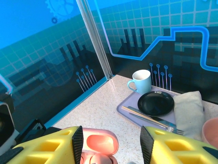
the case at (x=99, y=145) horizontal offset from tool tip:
Left 1 cm
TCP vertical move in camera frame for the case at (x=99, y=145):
Down
